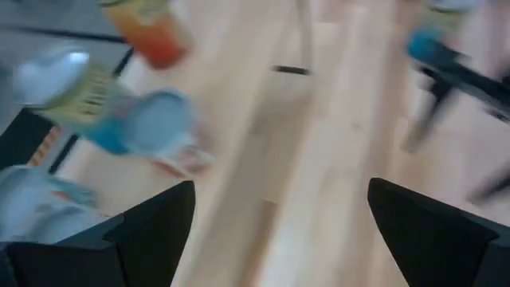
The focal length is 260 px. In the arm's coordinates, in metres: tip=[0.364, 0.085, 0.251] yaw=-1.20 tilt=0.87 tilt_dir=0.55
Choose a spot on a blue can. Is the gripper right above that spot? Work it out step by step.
Blue can: at (64, 86)
Going straight down, the gripper lands at: (307, 256)
Error right in the picture ≈ -0.162 m
Error up in the picture ≈ 0.096 m
Picture right, in the arm's axes = (cos(yaw), sin(yaw)) = (cos(-1.20), sin(-1.20)) = (0.362, -0.932)
Picture up, in the arm's axes = (-sin(yaw), cos(yaw)) = (0.932, 0.362)
Move = error right × picture right + error up × picture up = -0.162 × (0.362, -0.932) + 0.096 × (0.932, 0.362) = (0.031, 0.186) m
Target = tip + move = (0.364, 0.085) + (0.031, 0.186) = (0.395, 0.271) m
Length of the move = √(0.031² + 0.186²) = 0.189 m
Lined up (within 0.02 m)? 0.189 ≥ 0.02, so no
